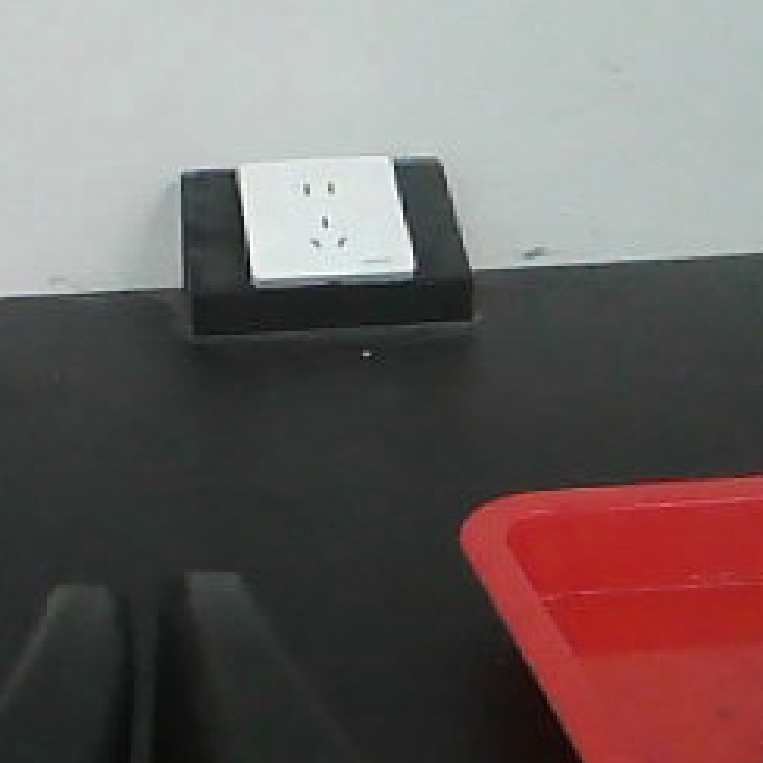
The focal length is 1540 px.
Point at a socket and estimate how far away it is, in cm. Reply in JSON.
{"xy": [326, 223], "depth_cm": 81.9}
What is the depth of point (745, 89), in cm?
86.6
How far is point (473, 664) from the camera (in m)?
0.484
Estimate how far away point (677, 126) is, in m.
0.872
